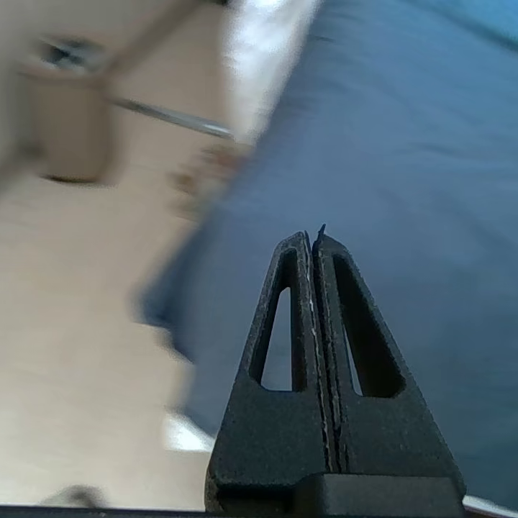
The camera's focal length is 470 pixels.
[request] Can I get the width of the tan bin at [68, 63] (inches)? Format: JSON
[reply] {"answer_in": 5.6}
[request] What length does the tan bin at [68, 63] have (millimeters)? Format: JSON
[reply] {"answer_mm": 288}
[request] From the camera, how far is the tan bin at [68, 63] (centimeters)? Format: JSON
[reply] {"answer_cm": 87.5}
